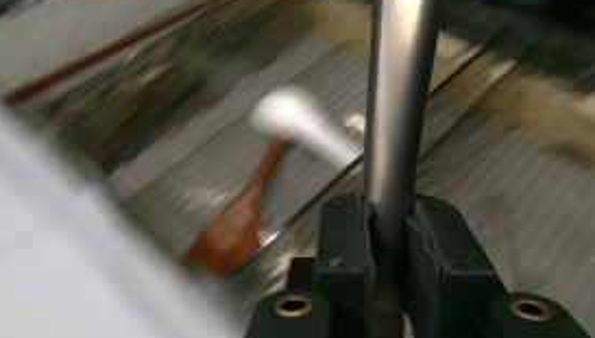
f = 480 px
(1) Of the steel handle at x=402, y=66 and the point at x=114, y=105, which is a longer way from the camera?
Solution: Looks like the point at x=114, y=105.
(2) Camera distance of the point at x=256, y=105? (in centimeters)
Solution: That's 39.8 centimeters.
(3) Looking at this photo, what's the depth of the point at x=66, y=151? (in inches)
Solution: 14.0 inches from the camera.
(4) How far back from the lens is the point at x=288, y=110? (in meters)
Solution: Maybe 0.371 meters.
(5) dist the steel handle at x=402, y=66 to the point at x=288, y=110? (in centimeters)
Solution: ~29.3 centimeters
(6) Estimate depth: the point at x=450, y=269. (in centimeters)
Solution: Somewhere near 6.6 centimeters.
